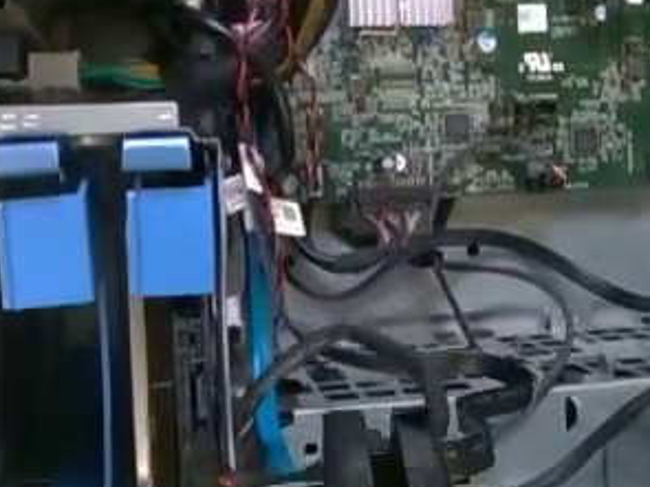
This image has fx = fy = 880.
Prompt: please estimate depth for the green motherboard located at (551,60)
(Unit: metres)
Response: It's roughly 0.371 meters from the lens.

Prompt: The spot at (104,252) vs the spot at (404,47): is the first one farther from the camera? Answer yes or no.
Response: no

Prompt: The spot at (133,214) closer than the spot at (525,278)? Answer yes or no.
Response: yes

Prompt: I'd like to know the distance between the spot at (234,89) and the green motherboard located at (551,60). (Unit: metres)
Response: Just about 0.151 meters.

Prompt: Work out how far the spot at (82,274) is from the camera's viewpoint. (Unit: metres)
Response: Roughly 0.209 meters from the viewpoint.

